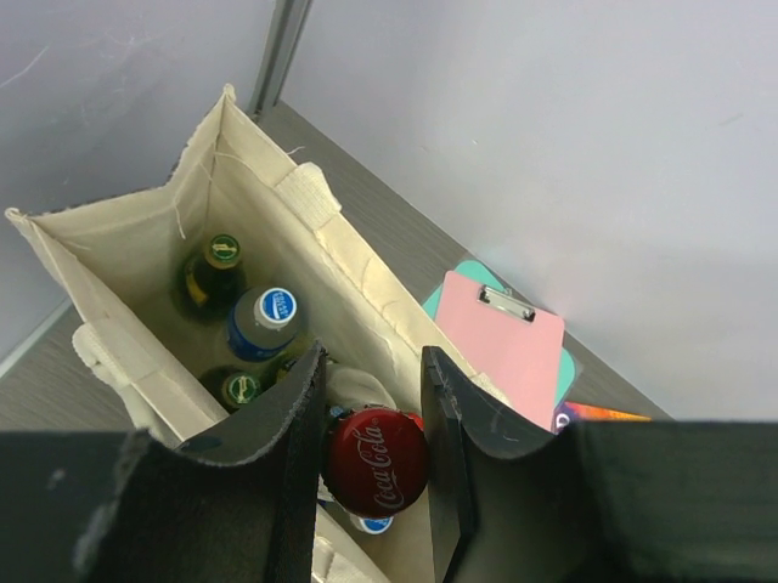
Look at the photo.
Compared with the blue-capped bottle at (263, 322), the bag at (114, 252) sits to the left in the photo.
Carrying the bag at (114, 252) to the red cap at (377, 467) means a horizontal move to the right in the frame.
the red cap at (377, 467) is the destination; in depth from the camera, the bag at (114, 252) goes closer
